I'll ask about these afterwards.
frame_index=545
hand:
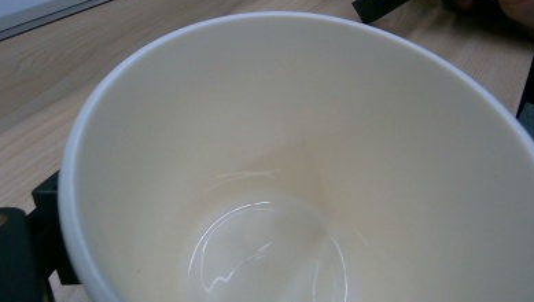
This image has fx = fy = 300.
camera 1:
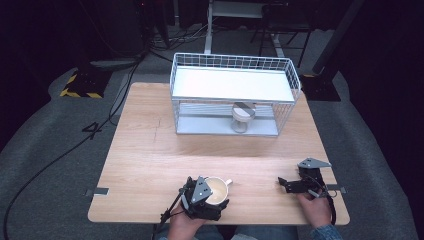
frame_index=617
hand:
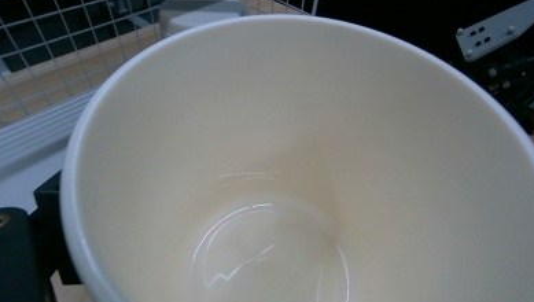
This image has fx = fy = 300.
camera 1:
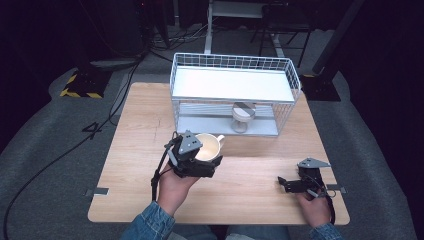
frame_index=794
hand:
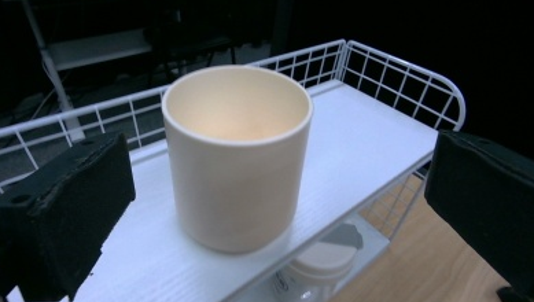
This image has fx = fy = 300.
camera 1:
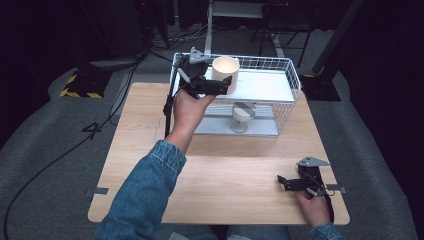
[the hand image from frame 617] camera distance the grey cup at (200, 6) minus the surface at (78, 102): -8 cm
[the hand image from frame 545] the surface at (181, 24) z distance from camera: 25 cm
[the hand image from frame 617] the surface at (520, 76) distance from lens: 28 cm
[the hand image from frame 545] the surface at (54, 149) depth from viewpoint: 16 cm
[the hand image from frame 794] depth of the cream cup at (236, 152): 13 cm
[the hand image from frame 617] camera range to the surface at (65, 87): 38 cm
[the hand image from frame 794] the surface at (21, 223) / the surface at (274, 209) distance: 13 cm
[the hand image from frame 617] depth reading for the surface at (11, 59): 147 cm
